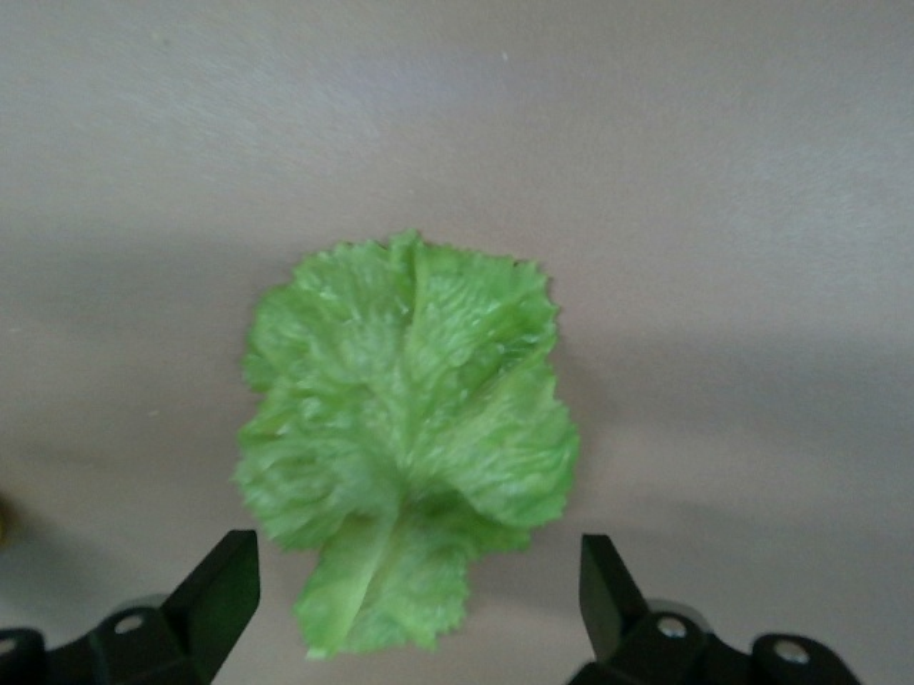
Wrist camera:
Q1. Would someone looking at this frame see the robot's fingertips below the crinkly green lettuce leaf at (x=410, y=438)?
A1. Yes.

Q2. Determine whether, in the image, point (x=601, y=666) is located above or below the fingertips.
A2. Point (x=601, y=666) appears below the fingertips in the image.

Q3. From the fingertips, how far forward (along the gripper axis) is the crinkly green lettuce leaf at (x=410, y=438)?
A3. The crinkly green lettuce leaf at (x=410, y=438): 3 cm.

